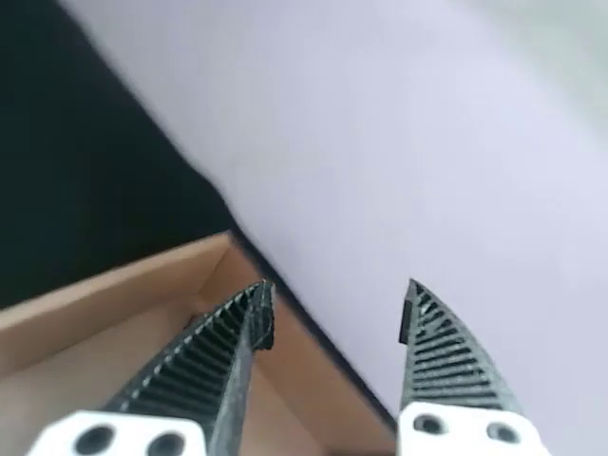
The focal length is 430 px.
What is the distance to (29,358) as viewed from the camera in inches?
5.82

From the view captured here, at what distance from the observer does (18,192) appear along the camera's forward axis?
19.2 cm

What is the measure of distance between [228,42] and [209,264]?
15.4cm

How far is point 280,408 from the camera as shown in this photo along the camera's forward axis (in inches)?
8.27

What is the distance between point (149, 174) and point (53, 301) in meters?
0.135

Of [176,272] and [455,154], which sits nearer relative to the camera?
[176,272]

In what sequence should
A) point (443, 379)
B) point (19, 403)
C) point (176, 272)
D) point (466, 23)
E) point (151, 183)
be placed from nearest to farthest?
point (443, 379), point (19, 403), point (176, 272), point (466, 23), point (151, 183)

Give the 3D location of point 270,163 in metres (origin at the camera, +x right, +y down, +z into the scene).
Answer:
(-0.030, -0.043, 0.288)

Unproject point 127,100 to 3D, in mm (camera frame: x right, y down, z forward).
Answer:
(-128, -87, 293)

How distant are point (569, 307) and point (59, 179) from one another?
271 millimetres

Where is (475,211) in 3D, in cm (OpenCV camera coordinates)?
(8.9, -0.9, 23.9)

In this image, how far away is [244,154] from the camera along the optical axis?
0.295 metres

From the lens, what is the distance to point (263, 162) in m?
0.290

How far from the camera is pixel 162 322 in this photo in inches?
7.79

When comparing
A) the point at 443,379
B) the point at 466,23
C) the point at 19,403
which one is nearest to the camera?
the point at 443,379

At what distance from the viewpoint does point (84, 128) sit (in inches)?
9.73

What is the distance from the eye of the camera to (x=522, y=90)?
0.711ft

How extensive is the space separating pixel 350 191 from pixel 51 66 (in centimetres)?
19.8

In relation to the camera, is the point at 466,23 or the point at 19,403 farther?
the point at 466,23

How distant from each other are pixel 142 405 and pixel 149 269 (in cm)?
9.8

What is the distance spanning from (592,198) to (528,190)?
0.029 m

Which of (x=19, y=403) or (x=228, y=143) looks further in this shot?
(x=228, y=143)

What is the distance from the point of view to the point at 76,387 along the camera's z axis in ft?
0.513
